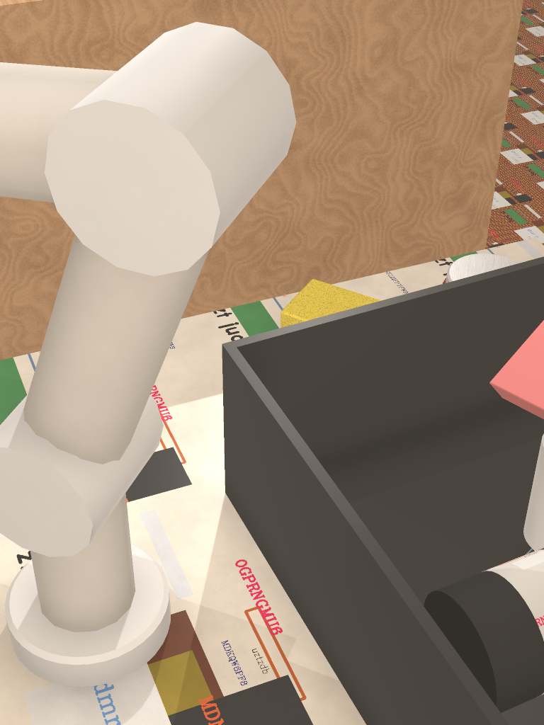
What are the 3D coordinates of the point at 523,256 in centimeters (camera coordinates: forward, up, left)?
(132.8, 12.6, -29.8)

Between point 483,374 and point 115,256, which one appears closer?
point 115,256

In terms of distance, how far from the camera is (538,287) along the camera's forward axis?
3.359ft

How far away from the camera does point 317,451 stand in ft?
3.35

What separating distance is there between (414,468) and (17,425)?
428mm

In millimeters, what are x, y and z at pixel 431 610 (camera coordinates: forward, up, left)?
(760, -169, -109)

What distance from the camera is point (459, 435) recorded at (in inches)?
42.28

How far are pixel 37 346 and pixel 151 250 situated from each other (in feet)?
2.52

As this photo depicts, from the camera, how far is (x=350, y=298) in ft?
3.94

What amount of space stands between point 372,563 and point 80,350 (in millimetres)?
238

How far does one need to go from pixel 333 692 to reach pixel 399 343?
0.31m

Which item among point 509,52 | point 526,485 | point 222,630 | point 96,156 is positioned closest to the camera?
point 96,156

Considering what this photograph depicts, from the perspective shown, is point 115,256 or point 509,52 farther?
point 509,52

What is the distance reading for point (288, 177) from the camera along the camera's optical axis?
1.31 metres

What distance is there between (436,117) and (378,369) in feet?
1.55

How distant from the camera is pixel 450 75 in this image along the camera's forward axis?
131.4cm

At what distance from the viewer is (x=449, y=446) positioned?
41.78 inches

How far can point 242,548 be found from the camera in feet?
3.15

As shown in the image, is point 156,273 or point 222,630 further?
point 222,630

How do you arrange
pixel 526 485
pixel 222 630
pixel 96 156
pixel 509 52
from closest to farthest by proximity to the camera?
1. pixel 96 156
2. pixel 222 630
3. pixel 526 485
4. pixel 509 52

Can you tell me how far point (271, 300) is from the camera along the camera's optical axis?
1.25m

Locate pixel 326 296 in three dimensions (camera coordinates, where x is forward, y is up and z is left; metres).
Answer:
(1.203, 0.071, -0.058)

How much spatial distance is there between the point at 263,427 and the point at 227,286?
1.725 feet
